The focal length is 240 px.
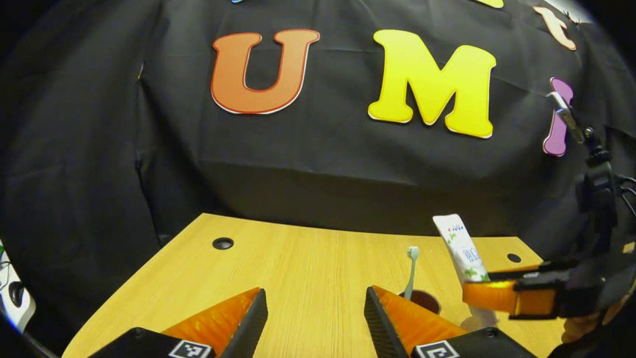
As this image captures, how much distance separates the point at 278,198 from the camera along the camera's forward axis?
623mm

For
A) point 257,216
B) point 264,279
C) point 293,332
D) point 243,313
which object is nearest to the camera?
point 243,313

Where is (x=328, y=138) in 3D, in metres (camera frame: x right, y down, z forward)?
(0.026, -0.112, 0.565)

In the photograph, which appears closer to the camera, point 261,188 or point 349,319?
point 349,319

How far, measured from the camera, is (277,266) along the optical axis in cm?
51.1

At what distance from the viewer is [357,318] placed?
369 millimetres

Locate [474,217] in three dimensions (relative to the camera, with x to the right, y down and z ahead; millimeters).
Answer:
(477, 123, 595)

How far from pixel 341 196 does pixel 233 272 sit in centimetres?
34.2

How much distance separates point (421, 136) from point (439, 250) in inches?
14.99

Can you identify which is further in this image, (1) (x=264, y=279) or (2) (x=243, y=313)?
(1) (x=264, y=279)

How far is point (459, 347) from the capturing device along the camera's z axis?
58 mm

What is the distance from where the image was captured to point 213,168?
58.9cm

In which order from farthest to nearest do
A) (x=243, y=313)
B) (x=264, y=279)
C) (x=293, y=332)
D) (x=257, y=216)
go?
(x=257, y=216) > (x=264, y=279) > (x=293, y=332) > (x=243, y=313)

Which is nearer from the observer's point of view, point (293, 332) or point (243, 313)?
point (243, 313)

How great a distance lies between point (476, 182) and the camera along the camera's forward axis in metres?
0.56

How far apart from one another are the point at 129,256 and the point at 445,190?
969 mm

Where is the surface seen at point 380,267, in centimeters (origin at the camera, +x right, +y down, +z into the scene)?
(15.6, 24.5, 52.7)

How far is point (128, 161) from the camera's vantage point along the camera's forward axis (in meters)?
0.50

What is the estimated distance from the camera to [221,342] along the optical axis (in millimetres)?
78

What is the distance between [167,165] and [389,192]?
621 millimetres

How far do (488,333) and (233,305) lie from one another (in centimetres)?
14.2

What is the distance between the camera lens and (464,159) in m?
0.55

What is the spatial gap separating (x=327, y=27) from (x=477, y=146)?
1.761 ft
